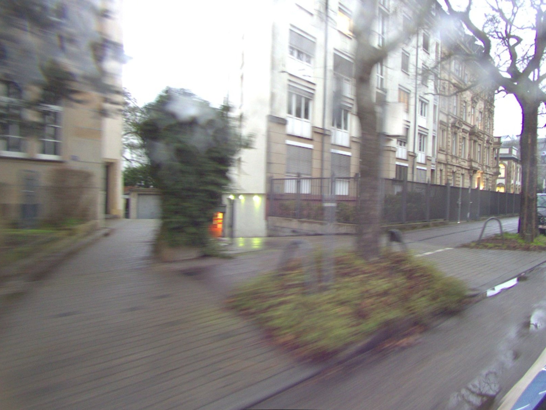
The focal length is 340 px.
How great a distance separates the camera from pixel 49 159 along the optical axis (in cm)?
1024

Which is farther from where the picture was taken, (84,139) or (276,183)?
(276,183)

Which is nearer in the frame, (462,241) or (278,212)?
(462,241)

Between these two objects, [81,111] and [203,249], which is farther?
[81,111]

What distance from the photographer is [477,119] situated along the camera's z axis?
126 ft

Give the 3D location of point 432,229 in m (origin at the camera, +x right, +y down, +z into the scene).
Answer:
(6.54, 0.98, 13.78)

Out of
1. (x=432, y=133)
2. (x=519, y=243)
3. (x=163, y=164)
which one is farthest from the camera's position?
(x=432, y=133)

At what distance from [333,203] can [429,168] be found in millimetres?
28854

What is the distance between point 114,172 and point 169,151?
12.8m

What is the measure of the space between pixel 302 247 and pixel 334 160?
15.3ft

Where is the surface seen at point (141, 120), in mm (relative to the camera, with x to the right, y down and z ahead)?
(-2375, -1477, 6184)

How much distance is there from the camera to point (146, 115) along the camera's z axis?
6.22 m

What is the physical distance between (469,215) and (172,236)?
61.2 feet

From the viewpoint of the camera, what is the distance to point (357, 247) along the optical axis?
203 inches

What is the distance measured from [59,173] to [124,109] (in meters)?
4.13

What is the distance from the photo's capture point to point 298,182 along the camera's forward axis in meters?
14.9

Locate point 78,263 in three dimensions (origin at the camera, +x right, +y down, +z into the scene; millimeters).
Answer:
(-3489, 1009, 6196)

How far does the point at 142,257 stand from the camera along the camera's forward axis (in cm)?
686

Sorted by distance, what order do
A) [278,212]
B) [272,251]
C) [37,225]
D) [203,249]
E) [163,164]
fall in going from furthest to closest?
[278,212] > [37,225] > [272,251] > [203,249] > [163,164]

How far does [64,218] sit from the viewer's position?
8990mm

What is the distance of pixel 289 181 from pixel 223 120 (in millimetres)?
11448

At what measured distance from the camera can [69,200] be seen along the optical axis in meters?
9.21

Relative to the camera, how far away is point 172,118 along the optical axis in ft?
20.0
